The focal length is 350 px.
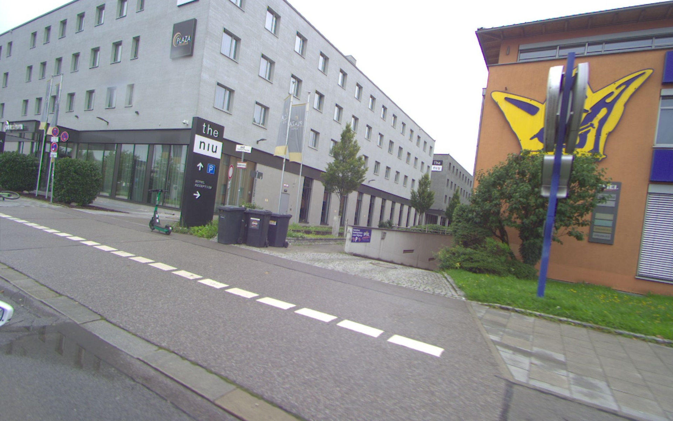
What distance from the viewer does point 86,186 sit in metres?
17.7

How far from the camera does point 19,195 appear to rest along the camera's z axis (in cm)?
1758

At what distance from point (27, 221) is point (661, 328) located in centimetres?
1486

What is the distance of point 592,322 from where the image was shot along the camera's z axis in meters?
5.53

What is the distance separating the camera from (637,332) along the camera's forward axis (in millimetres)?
5253

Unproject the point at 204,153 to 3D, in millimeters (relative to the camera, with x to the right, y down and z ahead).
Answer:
(-4429, -2129, 11493)

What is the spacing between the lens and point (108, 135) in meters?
24.5

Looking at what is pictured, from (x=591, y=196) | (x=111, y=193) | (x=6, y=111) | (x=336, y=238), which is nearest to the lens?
(x=591, y=196)

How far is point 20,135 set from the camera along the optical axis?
28396 millimetres

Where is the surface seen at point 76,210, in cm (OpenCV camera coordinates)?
(-1063, -38, 1407)

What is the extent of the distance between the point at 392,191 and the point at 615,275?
3330 centimetres

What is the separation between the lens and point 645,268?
1149 centimetres

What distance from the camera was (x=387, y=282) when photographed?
23.1 ft

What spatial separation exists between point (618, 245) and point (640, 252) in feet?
1.98

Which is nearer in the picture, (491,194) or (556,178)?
(556,178)

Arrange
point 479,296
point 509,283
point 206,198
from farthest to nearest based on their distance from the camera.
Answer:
point 206,198
point 509,283
point 479,296

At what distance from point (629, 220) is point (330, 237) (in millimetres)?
11046

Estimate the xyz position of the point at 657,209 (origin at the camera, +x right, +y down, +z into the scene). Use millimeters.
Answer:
(10520, -335, 11402)

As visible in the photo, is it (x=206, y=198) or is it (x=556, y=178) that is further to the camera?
(x=206, y=198)

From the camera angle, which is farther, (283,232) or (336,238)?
(336,238)

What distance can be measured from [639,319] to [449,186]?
66038 millimetres

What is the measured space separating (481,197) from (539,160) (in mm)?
2072

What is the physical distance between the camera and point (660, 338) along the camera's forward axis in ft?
16.6
